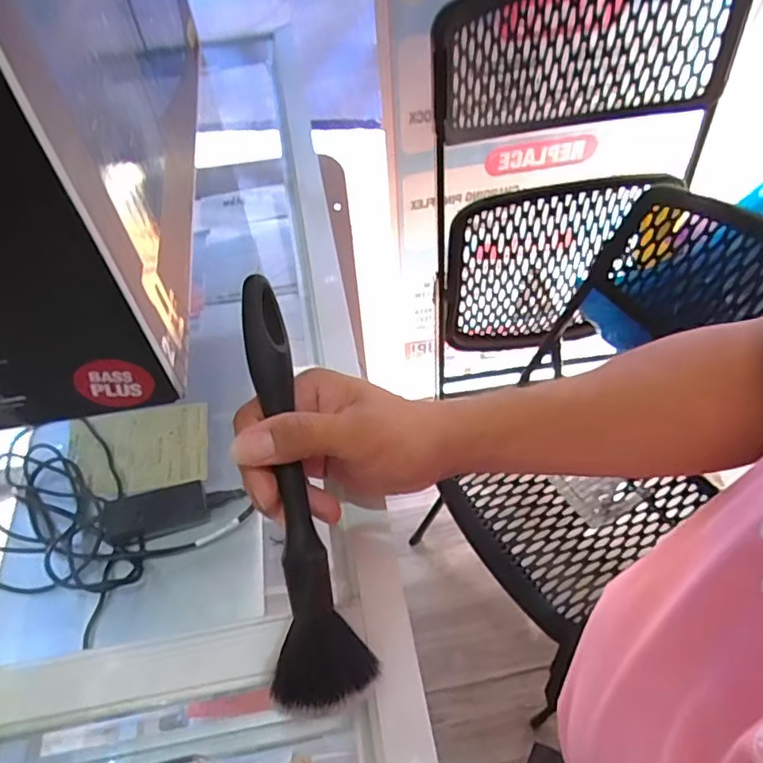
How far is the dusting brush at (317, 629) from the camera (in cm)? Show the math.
Opposite edges: (261, 275), (298, 709)
Real size parallel to the image plane ≈ 22.1 cm
Apparent size = sqrt((298 - 261)^2 + (709 - 275)^2) = 436 px
Focal length ≈ 570 px
Distance from the camera = focal length * real size / apparent size = 570 * 22.1 / 436 = 28.9 cm
